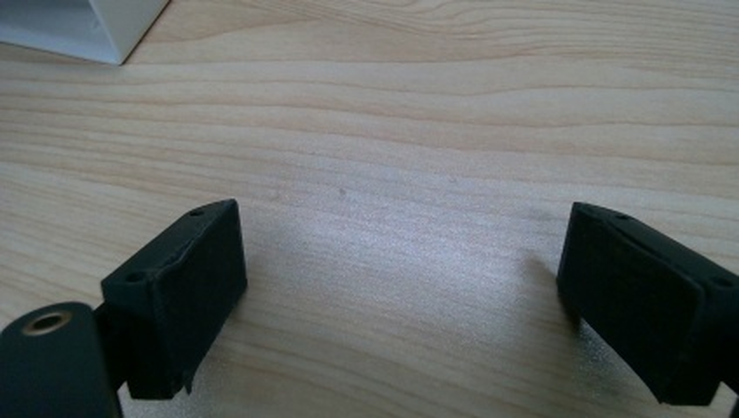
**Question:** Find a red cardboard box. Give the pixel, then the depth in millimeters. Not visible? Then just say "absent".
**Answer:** absent

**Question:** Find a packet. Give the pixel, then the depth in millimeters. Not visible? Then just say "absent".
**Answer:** absent

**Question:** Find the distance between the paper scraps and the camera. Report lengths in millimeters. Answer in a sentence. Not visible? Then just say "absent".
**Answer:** absent

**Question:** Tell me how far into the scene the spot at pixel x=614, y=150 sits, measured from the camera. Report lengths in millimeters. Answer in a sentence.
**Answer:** The spot at pixel x=614, y=150 is at a depth of 119 millimeters.

